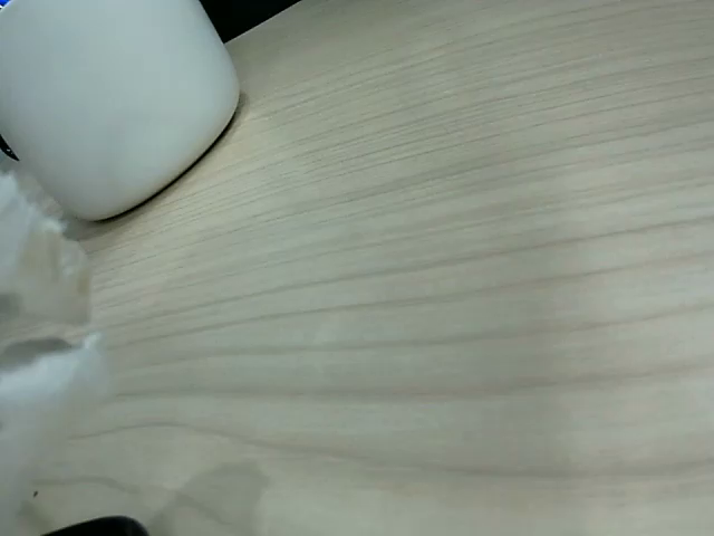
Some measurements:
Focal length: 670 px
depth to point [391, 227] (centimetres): 12.6
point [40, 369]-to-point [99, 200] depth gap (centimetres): 3.6
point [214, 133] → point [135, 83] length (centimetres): 3.6
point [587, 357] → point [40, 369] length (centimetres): 14.2
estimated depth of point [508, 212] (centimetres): 11.4
